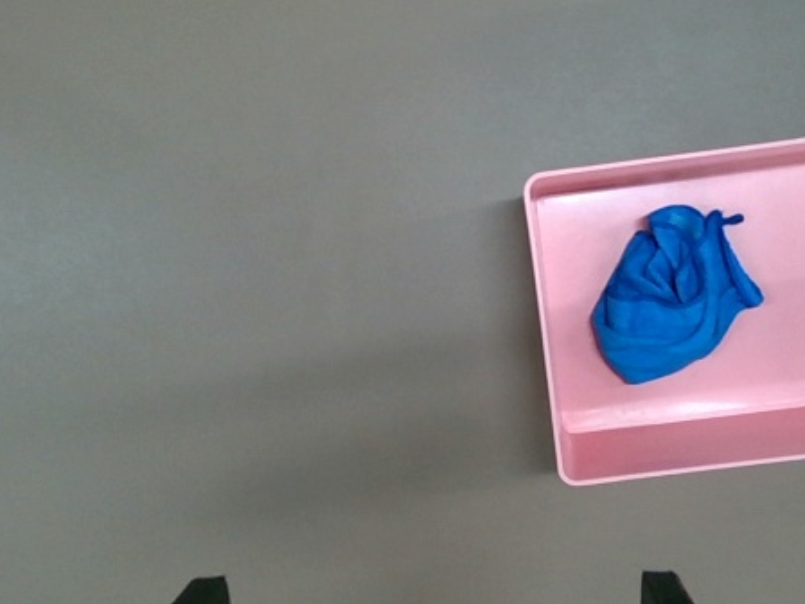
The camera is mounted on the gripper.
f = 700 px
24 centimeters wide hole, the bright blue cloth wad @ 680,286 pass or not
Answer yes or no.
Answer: Yes.
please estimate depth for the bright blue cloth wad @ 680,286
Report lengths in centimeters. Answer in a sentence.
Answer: The distance from the camera to the bright blue cloth wad @ 680,286 comes out to 57.1 centimeters.
